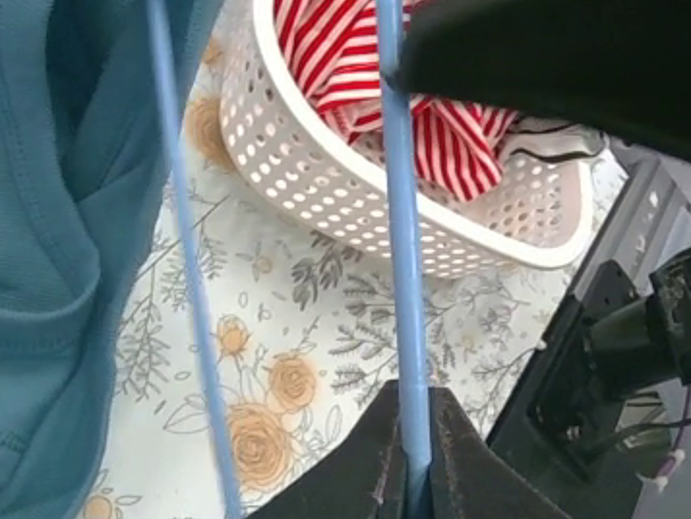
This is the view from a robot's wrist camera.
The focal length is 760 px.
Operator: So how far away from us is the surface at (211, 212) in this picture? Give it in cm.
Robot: ~40.3 cm
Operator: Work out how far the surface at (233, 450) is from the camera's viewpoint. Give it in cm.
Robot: ~35.3 cm
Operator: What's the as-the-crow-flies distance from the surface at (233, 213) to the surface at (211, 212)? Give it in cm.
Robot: ~1.2 cm
